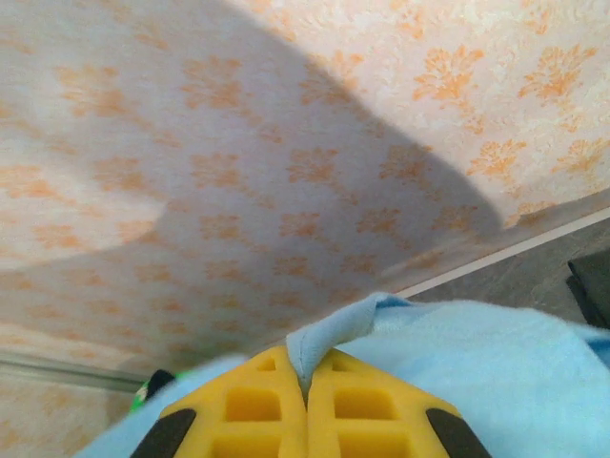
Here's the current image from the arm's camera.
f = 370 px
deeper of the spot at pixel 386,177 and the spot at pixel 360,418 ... the spot at pixel 386,177
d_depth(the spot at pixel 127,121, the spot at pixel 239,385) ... 24.1 centimetres
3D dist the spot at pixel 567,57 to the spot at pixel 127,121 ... 35.9 centimetres
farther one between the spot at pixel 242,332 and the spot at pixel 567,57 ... the spot at pixel 242,332
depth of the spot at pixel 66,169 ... 34.9 centimetres
